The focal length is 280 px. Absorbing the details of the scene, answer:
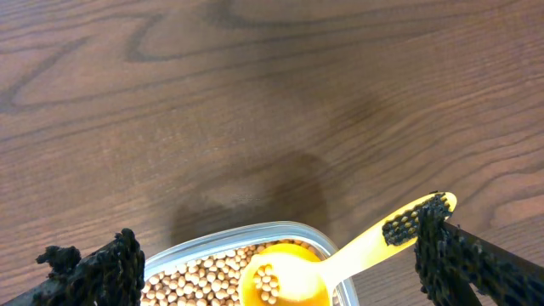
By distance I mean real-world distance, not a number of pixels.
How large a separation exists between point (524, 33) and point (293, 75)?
231 mm

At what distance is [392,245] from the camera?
16.7cm

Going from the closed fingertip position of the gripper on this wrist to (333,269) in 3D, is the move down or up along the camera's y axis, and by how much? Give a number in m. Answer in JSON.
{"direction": "down", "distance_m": 0.040}

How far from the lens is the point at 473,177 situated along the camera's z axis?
0.257m

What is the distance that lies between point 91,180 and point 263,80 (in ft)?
0.620

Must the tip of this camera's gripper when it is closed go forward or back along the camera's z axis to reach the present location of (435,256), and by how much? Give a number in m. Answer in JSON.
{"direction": "back", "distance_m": 0.020}

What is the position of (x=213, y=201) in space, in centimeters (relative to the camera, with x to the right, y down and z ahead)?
(-5.2, 4.6, 25.7)

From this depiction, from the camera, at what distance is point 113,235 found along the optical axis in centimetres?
25.5

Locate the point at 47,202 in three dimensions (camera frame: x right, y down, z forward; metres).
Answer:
(-0.210, 0.048, 0.258)

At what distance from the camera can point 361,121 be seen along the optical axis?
0.859 feet

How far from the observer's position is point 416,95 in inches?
10.38

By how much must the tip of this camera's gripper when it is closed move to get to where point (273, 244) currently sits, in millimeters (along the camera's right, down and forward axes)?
(3, 30, 97)

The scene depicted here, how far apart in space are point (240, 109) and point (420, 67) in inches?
7.03

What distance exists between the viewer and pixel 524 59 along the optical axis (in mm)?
266

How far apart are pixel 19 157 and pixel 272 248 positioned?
0.260 meters

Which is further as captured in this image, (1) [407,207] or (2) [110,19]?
(2) [110,19]

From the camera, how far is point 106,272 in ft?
0.255

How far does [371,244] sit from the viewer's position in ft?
0.555

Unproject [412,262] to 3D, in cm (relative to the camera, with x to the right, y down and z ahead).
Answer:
(4.6, 3.5, 8.7)

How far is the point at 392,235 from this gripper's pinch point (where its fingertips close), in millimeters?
105

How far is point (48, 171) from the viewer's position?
260 mm

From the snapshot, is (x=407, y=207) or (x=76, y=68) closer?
(x=407, y=207)

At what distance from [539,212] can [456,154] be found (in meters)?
0.091

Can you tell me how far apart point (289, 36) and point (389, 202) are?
0.607 ft
